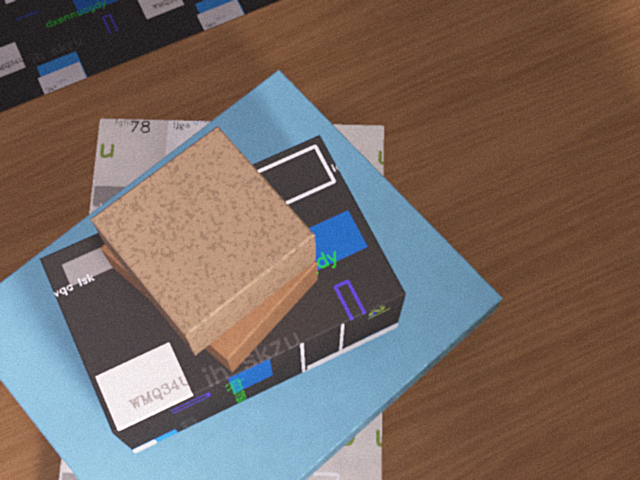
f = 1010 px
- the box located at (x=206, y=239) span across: 6 cm
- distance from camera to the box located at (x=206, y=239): 39 cm
